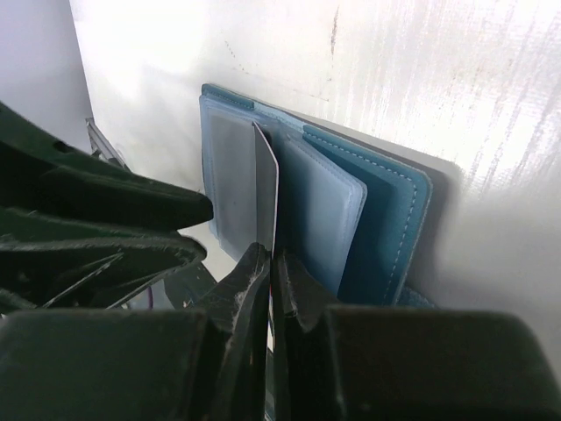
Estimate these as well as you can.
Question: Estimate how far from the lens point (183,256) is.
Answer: about 0.168 meters

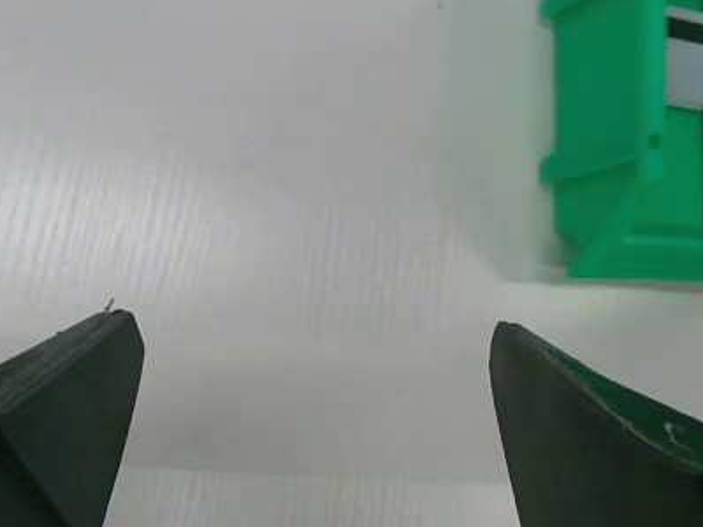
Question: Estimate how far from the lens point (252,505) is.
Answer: about 0.304 meters

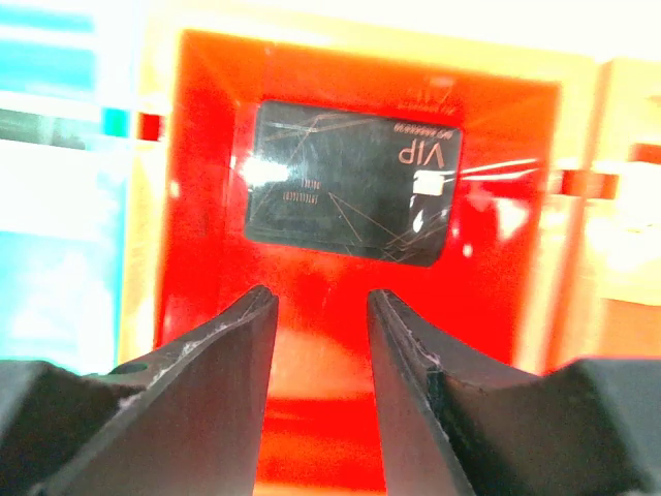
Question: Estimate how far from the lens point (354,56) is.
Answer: about 0.104 meters

